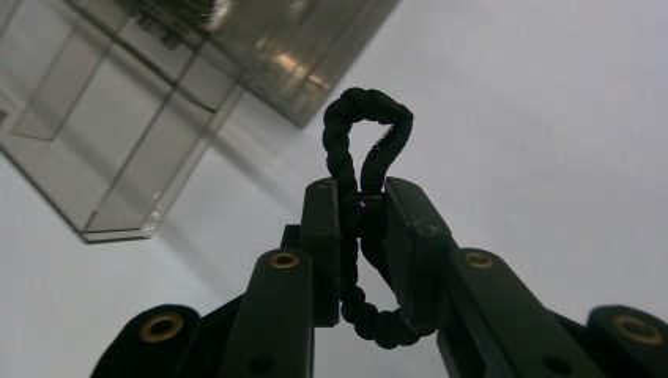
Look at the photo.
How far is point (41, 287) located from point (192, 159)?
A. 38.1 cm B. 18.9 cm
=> B
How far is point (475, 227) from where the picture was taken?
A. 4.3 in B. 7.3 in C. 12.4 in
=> B
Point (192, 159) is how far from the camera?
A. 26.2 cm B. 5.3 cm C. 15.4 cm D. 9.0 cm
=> C
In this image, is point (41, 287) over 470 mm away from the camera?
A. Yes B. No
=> B
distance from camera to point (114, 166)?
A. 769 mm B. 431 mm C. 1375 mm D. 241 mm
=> D
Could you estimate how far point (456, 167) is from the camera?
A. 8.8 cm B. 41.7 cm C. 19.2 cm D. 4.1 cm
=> C
